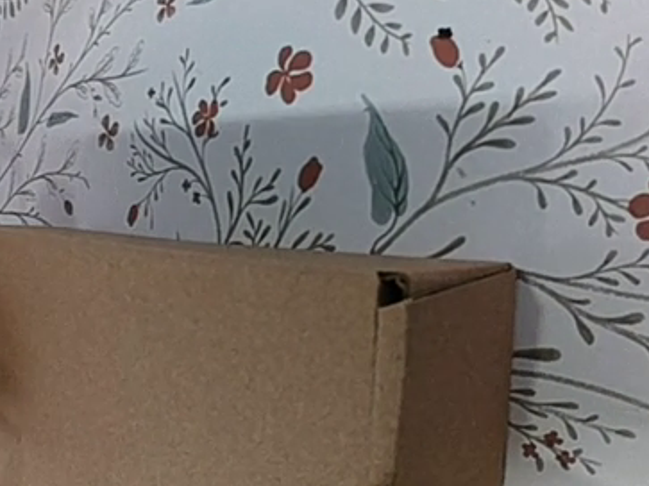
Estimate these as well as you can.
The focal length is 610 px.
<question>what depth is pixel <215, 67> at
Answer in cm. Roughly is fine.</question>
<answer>18cm.</answer>
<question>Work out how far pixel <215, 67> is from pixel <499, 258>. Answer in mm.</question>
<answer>108mm.</answer>
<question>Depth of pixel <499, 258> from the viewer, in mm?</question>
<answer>131mm.</answer>
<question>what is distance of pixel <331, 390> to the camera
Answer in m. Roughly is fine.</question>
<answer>0.10m.</answer>
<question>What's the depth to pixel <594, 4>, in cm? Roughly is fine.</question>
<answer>11cm.</answer>
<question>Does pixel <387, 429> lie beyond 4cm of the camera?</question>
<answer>Yes.</answer>
